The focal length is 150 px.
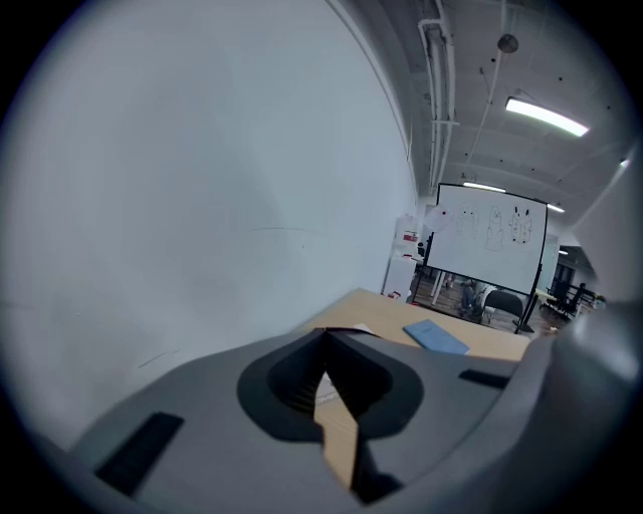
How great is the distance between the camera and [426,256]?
1.386 metres

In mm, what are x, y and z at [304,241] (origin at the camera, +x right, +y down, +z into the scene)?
(-48, -41, 422)

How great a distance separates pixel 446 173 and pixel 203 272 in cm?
530.8

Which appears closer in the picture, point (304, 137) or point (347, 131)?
point (304, 137)

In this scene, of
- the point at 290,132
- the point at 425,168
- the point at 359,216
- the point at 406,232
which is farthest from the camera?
the point at 425,168

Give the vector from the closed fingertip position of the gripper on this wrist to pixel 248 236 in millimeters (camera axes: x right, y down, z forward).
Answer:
(-153, -93, 171)

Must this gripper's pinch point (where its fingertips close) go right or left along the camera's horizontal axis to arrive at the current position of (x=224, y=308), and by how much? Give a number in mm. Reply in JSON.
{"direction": "left", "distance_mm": 203}

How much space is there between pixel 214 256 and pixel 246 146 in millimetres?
211

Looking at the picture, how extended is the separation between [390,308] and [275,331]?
499 mm

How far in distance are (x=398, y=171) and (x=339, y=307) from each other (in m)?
1.376

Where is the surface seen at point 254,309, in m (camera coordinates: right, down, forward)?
(-0.157, 0.126, 0.327)

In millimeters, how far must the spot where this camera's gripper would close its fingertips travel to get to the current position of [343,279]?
590

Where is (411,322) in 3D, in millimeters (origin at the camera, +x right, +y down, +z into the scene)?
(355, 265, 522)

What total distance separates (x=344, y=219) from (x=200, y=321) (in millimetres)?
543

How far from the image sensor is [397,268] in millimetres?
1557

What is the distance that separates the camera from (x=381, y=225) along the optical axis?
103.8 centimetres

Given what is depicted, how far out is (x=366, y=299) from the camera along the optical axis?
70.4 cm

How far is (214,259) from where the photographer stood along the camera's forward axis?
0.235m

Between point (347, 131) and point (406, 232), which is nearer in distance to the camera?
point (347, 131)

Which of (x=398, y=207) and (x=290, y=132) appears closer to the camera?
(x=290, y=132)

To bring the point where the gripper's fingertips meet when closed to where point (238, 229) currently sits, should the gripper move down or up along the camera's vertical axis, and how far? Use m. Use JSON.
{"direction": "up", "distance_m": 0.104}

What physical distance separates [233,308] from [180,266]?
138 mm

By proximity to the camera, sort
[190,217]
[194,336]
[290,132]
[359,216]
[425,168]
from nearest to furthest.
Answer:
[190,217] → [194,336] → [290,132] → [359,216] → [425,168]

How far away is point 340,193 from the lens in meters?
0.515

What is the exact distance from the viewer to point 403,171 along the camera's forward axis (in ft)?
4.743

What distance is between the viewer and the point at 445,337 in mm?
405

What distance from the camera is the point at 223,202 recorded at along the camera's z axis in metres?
0.227
